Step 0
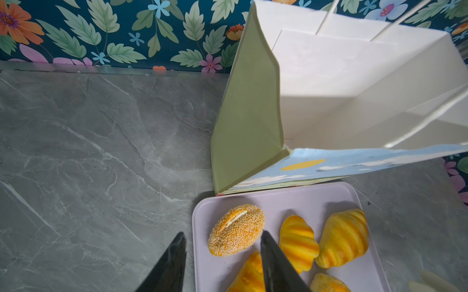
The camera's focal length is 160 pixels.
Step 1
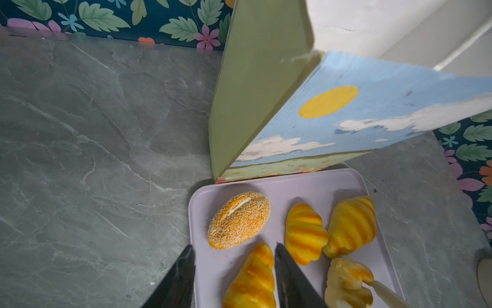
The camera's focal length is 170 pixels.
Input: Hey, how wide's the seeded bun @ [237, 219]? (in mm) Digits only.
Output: 61
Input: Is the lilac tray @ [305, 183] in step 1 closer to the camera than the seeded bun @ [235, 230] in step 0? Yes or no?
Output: no
